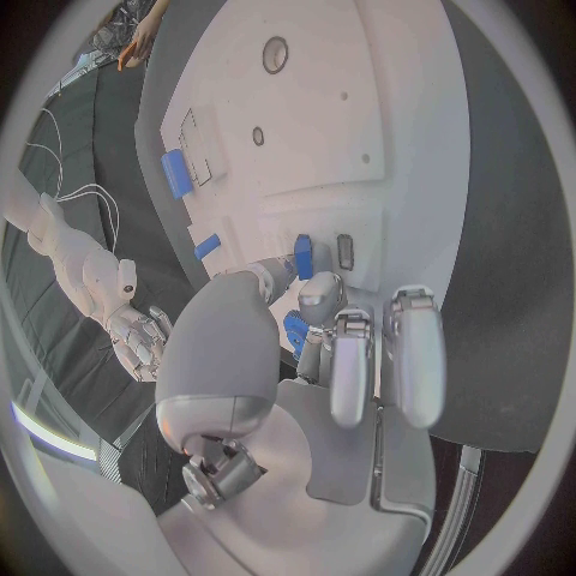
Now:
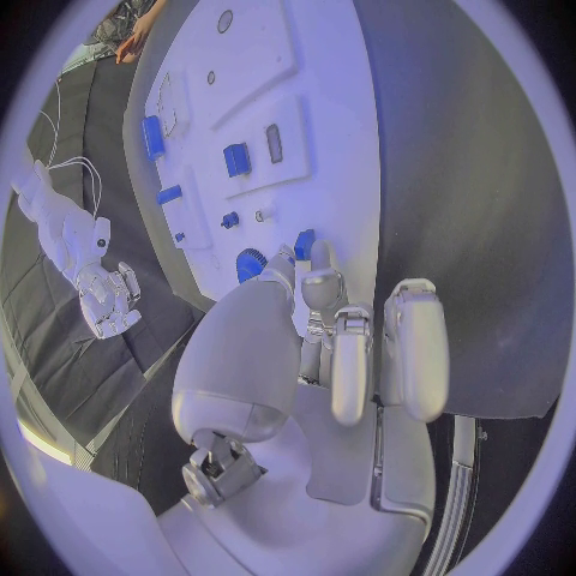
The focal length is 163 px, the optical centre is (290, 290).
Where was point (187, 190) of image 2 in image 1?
[227, 240]
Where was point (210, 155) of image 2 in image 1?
[257, 219]
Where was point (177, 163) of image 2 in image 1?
[209, 206]
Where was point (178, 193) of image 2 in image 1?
[216, 243]
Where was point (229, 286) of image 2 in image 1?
hidden
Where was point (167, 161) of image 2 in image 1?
[196, 198]
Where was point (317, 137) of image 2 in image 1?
[391, 255]
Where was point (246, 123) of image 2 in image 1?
[310, 211]
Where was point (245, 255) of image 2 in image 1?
[297, 318]
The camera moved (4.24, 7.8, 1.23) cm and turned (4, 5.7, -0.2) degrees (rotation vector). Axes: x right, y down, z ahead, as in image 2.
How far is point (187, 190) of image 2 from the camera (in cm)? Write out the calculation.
In image 1: (227, 240)
Lens distortion: too large to triangulate
Depth by eye: about 19.2 cm
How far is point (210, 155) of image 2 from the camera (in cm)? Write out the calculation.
In image 1: (257, 219)
Lens distortion: too large to triangulate
Depth by eye: about 15.5 cm
